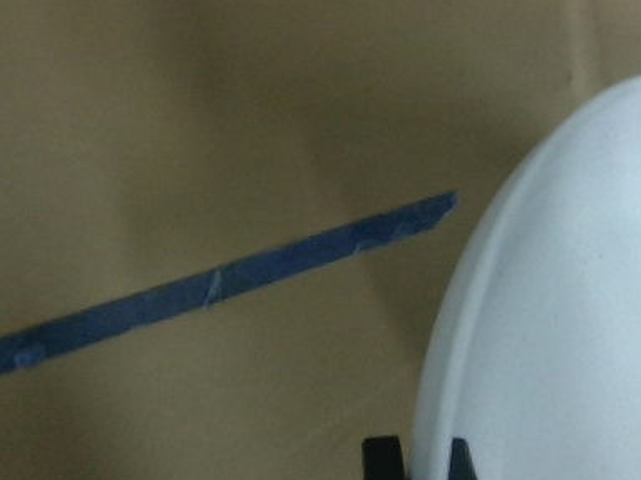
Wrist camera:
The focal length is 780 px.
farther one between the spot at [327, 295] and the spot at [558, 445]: spot at [327, 295]
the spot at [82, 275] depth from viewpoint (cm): 21.8
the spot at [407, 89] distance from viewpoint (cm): 23.5
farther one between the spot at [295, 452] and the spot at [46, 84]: spot at [295, 452]
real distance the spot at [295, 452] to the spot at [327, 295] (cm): 5.2
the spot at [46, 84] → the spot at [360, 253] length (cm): 10.2
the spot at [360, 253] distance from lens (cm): 24.2
